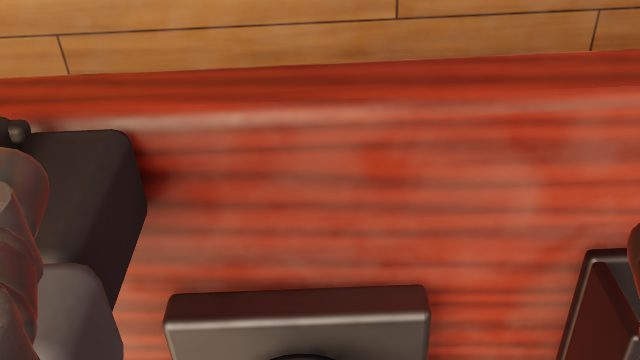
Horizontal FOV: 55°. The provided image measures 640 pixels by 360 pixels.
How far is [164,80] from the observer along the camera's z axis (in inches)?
11.48

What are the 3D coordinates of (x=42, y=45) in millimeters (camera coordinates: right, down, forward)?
(-468, -227, 1033)

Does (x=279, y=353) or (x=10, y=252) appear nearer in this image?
(x=10, y=252)

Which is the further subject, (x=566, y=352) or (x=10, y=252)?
(x=566, y=352)

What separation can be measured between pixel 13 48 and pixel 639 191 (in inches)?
40.38

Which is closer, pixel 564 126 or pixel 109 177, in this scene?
pixel 109 177

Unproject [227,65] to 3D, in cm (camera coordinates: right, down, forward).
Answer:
(-16.0, -19.8, 105.7)

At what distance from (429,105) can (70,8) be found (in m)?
0.891

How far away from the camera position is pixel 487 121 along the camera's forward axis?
272mm

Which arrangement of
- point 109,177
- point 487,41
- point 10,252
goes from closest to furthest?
point 10,252 < point 109,177 < point 487,41

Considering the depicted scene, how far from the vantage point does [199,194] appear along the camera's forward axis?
295mm

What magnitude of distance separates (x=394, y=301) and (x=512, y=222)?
0.072 metres

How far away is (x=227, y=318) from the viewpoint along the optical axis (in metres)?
0.314

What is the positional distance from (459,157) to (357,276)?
0.088 meters

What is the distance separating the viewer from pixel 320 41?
1.033 meters

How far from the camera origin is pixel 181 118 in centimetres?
27.2

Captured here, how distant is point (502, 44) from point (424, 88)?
83.1cm

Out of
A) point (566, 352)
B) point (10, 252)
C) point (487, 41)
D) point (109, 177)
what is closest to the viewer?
point (10, 252)

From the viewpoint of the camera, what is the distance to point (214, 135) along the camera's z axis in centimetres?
27.5

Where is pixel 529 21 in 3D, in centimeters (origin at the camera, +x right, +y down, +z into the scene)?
(34.8, -26.3, 101.6)

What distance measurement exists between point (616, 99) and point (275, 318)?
191 millimetres

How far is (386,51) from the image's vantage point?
1.045 metres

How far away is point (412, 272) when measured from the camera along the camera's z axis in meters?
0.326
